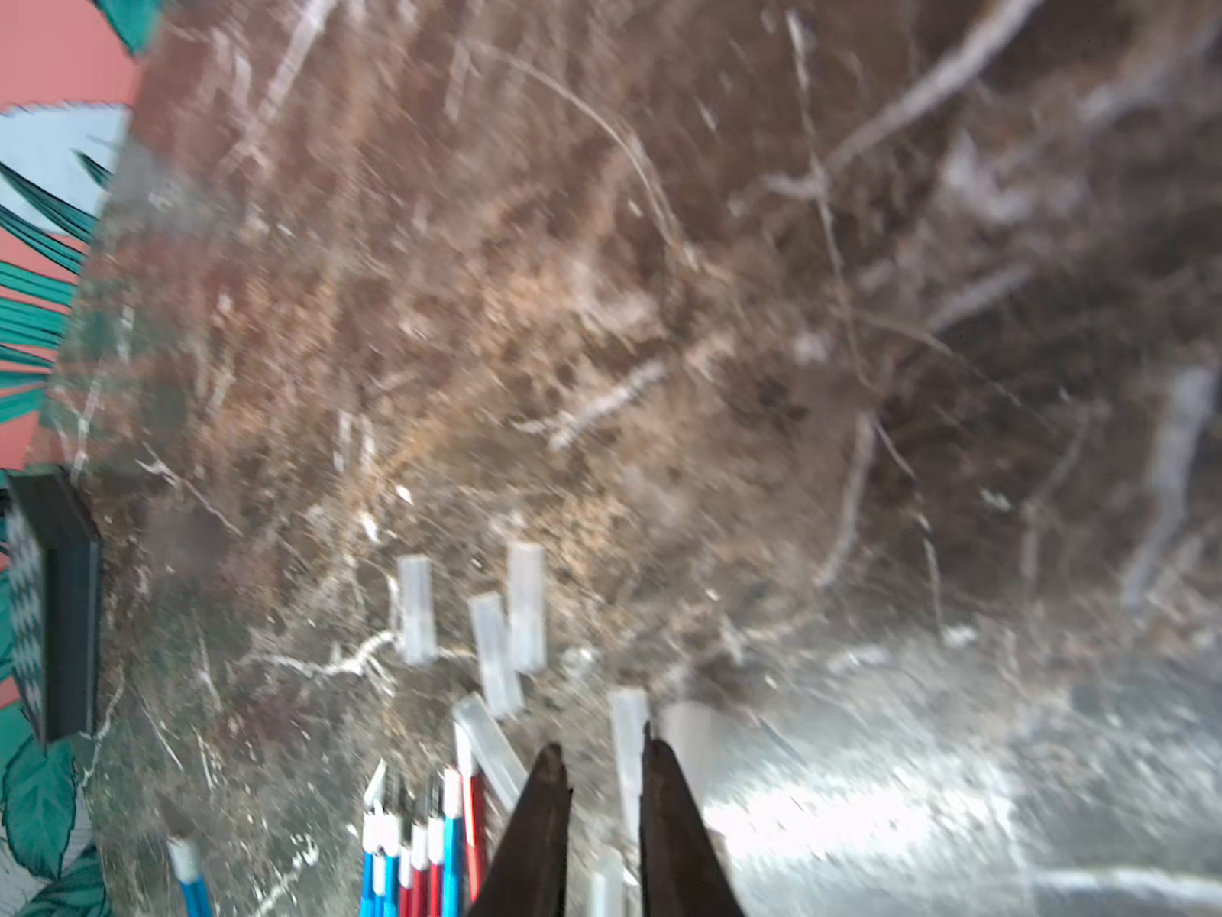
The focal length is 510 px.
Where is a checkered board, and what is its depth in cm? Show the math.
Location: (52, 536)
Edge pixels: (49, 473), (62, 737)
Span in the image = sqrt((62 - 49)^2 + (737 - 473)^2) = 264 px
Physical span ≈ 25.2 cm
Depth = focal length * physical span / span in the image = 510 * 25.2 / 264 = 48.7 cm
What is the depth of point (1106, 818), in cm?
10.5
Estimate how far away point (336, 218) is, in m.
0.228
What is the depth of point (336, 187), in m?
0.225
